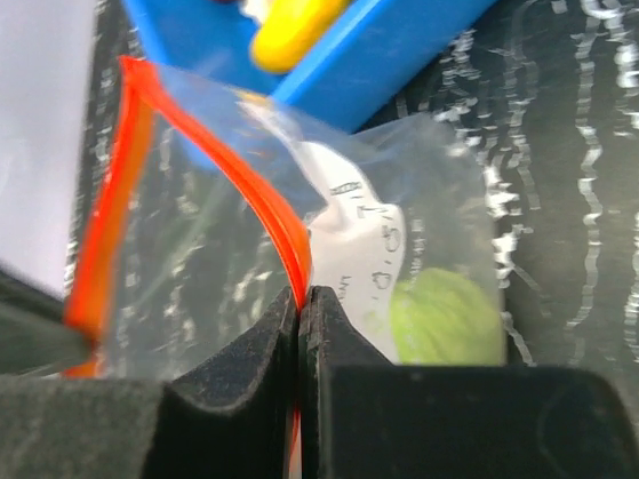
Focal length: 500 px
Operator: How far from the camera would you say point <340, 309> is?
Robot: 12.5 centimeters.
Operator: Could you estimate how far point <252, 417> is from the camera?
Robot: 6.5 centimeters.
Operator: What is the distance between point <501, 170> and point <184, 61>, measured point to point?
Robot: 27.1 centimeters.
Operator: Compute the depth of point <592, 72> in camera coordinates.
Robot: 32.5 centimeters.
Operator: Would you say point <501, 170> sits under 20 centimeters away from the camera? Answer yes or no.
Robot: No.
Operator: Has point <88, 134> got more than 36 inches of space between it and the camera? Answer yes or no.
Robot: No.
